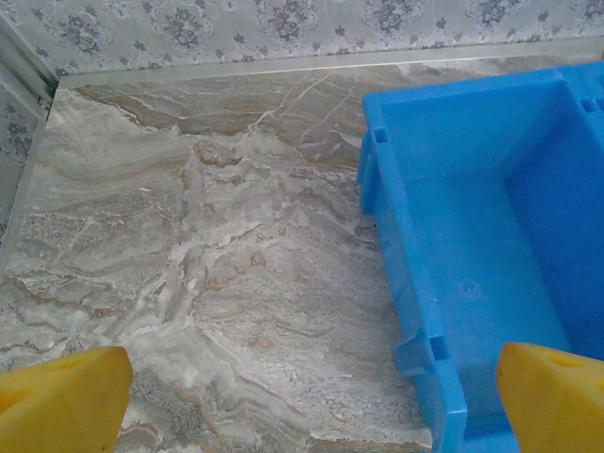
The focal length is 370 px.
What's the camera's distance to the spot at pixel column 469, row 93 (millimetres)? approximately 260 millimetres
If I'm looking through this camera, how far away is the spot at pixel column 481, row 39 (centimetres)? approximately 44.0 centimetres
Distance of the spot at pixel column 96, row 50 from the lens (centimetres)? approximately 42.4 centimetres
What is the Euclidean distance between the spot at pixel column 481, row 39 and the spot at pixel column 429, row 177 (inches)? approximately 8.7 inches
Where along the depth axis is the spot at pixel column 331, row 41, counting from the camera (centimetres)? approximately 43.1 centimetres
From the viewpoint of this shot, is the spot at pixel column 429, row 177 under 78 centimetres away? yep
